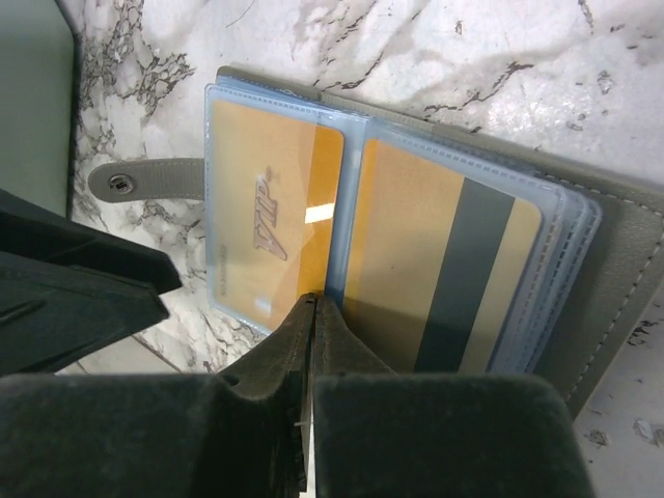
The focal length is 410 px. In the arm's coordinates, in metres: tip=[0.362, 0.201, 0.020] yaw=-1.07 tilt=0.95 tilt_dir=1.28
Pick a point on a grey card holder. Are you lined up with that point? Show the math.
Grey card holder: pixel (618, 279)
Where the gripper would land, going straight down: (334, 299)
Error right in the image ~ 0.088 m
Error up in the image ~ 0.028 m
Image right, in the arm's axes = (cos(yaw), sin(yaw)) = (cos(-1.07), sin(-1.07)) = (0.480, -0.877)
Image up, in the arm's axes = (-sin(yaw), cos(yaw)) = (0.877, 0.480)
Move = error right * image right + error up * image up = 0.088 * (0.480, -0.877) + 0.028 * (0.877, 0.480) = (0.067, -0.064) m
Goal = tip + move = (0.362, 0.201) + (0.067, -0.064) = (0.429, 0.137) m
Distance to move = sqrt(0.067**2 + (-0.064)**2) = 0.093 m
Lined up (within 0.02 m)? 0.093 >= 0.02, so no
